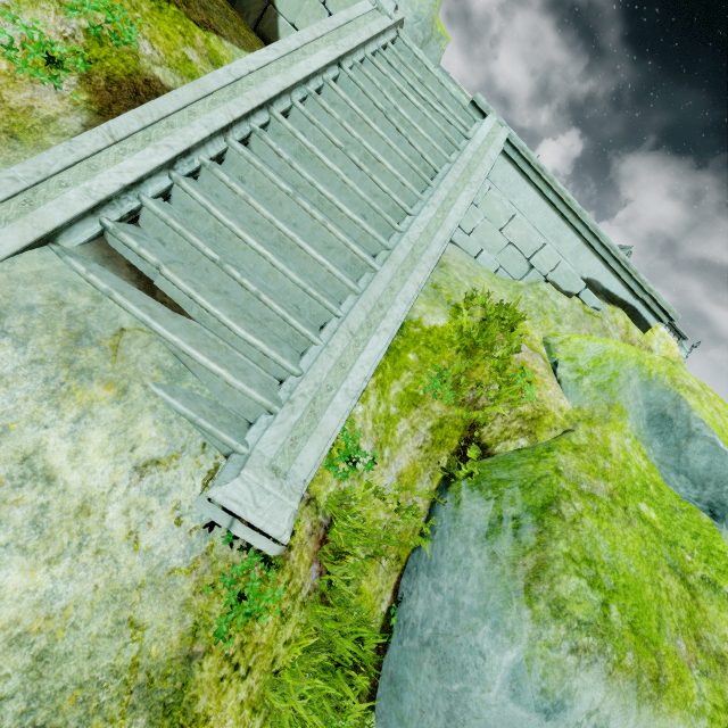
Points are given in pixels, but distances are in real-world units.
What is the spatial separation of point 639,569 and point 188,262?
5535 millimetres

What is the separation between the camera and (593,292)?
25.0 feet

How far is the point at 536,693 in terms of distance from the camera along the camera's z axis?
10.0 ft

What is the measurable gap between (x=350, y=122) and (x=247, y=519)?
5.01 meters

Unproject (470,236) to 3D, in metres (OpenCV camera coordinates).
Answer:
(2.06, -2.47, 7.04)

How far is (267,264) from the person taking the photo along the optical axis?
3588 millimetres

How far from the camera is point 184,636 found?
95.8 inches

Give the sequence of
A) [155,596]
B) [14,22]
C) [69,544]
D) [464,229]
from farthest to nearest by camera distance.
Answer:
1. [464,229]
2. [14,22]
3. [155,596]
4. [69,544]

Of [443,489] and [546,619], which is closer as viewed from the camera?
[546,619]

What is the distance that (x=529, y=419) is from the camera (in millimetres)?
4867

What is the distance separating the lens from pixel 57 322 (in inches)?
97.4

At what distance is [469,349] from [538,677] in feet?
11.4

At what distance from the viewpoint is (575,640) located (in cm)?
321

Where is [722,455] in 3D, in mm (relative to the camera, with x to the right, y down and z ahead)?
(4941, 1261, 5012)

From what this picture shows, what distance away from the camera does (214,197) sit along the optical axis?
3.58 metres

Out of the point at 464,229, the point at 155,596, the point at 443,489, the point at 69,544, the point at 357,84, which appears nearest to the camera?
the point at 69,544

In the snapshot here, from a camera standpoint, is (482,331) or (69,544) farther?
(482,331)

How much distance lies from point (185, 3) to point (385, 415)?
5.28 meters

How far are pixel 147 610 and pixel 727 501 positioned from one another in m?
6.69

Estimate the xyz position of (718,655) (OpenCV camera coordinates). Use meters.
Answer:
(3.53, 2.91, 3.63)

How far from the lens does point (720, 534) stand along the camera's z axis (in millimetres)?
4719

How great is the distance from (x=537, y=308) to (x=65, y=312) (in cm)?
673

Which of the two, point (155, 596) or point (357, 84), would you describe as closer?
point (155, 596)
